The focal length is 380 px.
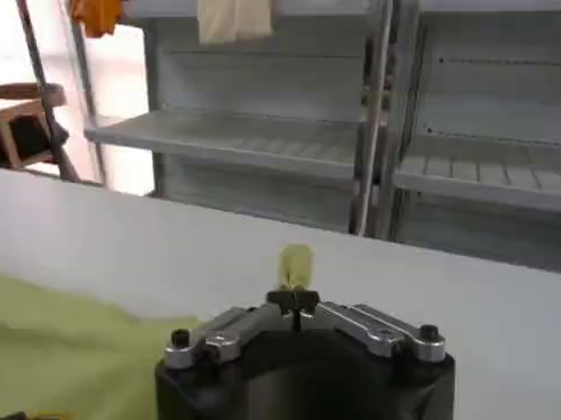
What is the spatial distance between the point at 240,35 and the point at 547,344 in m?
0.851

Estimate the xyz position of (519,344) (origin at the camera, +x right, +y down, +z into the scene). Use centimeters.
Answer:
(19.7, 11.0, 30.5)

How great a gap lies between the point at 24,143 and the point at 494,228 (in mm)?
2023

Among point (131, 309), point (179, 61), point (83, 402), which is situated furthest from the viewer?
point (179, 61)

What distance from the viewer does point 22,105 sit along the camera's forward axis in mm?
1715

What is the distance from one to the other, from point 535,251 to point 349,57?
32.56 inches

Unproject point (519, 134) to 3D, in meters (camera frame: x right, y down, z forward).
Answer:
(0.680, -0.216, 1.068)

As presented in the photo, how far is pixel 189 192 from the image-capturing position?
1.598m

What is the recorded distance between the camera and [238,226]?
19.37 inches

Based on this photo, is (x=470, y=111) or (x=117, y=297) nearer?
(x=117, y=297)

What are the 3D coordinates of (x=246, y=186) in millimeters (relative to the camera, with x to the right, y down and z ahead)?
(-132, -90, 1474)

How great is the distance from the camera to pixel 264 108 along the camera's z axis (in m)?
1.352

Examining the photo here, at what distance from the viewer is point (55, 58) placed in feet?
6.639

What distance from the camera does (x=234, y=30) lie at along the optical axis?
900mm

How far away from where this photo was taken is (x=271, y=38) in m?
1.249

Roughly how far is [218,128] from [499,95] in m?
0.834

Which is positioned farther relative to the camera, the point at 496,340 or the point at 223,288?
the point at 223,288

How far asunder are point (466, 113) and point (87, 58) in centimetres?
181.0

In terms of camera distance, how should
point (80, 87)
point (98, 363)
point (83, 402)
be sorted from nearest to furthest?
1. point (83, 402)
2. point (98, 363)
3. point (80, 87)

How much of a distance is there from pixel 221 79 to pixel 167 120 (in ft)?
0.802

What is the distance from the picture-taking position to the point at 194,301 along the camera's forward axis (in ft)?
1.164

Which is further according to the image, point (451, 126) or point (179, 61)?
point (179, 61)

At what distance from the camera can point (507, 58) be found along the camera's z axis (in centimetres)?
101.5
